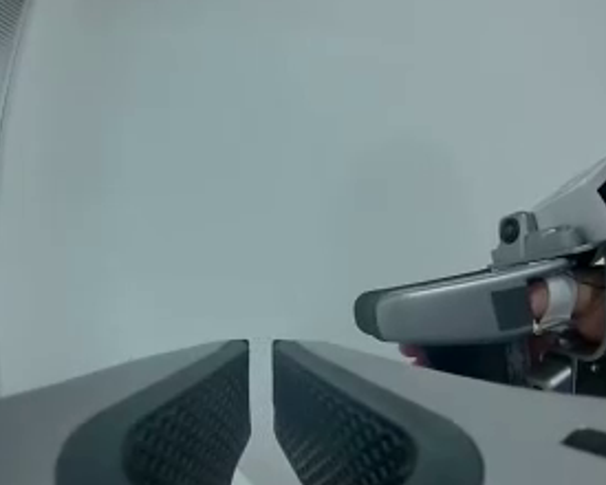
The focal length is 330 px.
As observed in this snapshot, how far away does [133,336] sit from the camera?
1.035m

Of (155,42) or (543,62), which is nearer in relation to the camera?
(543,62)

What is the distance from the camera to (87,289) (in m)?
1.081

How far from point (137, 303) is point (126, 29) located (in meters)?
1.126

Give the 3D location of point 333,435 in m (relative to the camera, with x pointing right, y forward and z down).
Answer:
(0.009, 0.086, 0.051)

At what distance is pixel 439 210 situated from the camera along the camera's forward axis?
2.835 feet

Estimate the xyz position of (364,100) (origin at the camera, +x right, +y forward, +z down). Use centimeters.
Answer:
(18.8, 91.3, -41.4)

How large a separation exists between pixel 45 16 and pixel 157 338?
1.431 meters

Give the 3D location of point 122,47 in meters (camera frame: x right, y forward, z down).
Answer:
(-0.757, 1.109, -0.794)

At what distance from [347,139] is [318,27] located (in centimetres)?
41.8

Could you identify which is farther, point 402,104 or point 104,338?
point 104,338

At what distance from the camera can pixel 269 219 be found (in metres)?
0.961

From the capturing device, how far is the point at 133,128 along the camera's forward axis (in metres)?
1.072

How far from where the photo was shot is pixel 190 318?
3.284 feet

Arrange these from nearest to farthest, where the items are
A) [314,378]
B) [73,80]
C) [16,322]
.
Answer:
[314,378], [16,322], [73,80]

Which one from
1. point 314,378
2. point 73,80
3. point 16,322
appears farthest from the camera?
point 73,80

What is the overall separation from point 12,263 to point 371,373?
1.365 metres

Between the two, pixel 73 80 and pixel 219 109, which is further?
pixel 73 80

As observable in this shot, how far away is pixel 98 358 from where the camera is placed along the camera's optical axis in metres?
1.055

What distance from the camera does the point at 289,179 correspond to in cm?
95.2

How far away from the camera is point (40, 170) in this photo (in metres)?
1.065

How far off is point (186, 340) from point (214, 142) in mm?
635

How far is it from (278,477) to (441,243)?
0.801 metres
